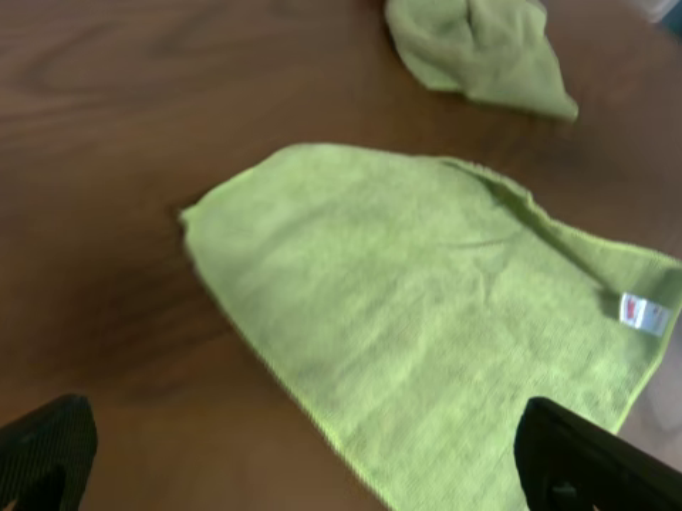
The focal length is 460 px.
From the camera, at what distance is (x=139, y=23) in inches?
14.84

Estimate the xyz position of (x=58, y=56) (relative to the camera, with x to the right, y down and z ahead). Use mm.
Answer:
(-215, -153, 332)

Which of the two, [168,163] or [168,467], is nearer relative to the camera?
[168,467]

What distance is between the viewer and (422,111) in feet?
1.443

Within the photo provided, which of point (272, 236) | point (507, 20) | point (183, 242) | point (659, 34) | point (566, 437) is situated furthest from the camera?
point (659, 34)

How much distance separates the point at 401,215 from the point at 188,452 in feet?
0.716

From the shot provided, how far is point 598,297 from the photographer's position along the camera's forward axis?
0.380 meters

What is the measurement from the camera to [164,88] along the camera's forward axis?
35.0 cm

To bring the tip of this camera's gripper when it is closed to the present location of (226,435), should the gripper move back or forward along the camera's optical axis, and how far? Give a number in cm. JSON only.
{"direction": "forward", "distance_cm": 15.0}

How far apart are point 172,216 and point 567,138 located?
0.408 metres

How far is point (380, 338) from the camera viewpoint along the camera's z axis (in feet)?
0.991

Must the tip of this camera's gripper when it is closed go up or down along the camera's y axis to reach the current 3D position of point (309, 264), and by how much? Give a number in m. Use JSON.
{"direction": "up", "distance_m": 0.028}

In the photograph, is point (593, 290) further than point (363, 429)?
Yes

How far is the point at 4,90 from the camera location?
302 millimetres

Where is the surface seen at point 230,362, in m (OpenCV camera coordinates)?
(-0.065, 0.062, 0.264)

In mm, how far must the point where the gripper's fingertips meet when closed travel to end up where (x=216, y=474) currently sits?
170

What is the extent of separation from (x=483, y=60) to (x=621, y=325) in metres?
0.259

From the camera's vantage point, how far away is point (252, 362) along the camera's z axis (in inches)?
10.58

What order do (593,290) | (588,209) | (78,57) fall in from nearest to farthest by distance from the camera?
(78,57) < (593,290) < (588,209)

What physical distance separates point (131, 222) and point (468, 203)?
254 mm

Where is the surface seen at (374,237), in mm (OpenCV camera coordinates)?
(23, -13, 341)

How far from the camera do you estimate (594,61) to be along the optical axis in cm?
60.2

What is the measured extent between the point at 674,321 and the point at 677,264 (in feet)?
0.142

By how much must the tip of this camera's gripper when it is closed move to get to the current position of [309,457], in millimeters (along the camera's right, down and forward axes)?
(-9, 78, 159)

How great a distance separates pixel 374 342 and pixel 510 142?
0.271 metres

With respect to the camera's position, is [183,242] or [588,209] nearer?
[183,242]

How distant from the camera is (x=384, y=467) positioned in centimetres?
26.3
